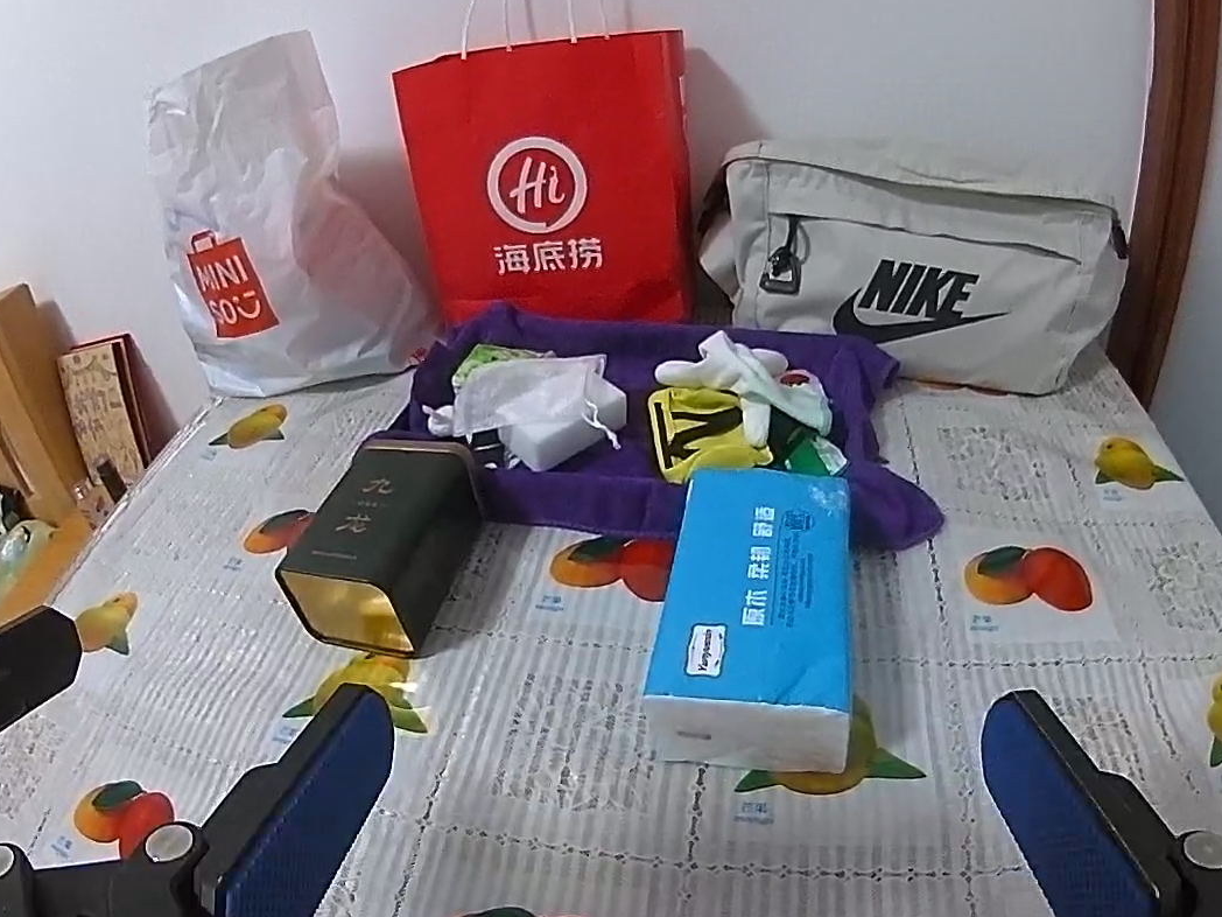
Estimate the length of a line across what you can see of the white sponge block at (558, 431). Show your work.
Actual span ≈ 8.8 cm
Edges: (513, 457), (624, 395)
Apparent span = √((624 - 513)² + (457 - 395)²) = 127 px
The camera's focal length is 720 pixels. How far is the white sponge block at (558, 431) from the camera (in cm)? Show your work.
Depth = focal length × actual span / apparent span = 720 × 8.8 / 127 = 49.9 cm
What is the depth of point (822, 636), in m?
0.305
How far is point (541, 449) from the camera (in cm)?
46.6
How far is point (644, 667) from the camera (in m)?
0.369
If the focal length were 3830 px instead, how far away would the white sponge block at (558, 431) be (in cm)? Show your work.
Depth = focal length × actual span / apparent span = 3830 × 8.8 / 127 = 265.4 cm
